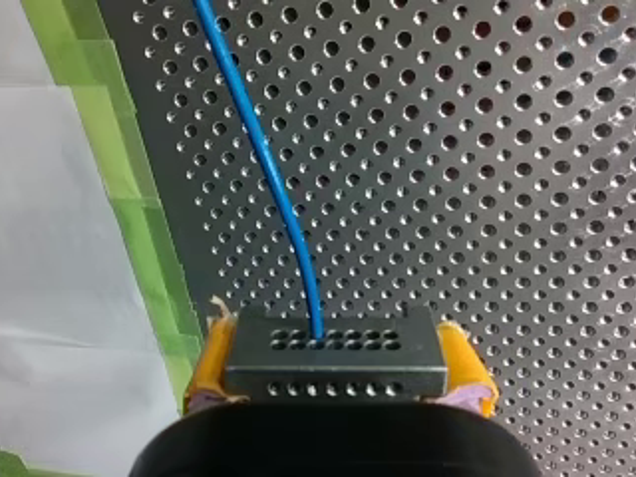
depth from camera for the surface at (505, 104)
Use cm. ~32.8 centimeters
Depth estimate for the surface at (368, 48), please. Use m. ~0.333 meters
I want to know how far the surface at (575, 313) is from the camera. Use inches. ~15.4 inches
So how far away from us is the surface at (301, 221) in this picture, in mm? ~402 millimeters
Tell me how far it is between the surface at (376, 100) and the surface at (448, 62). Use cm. ~4.5 centimeters
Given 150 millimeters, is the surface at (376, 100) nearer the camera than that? no
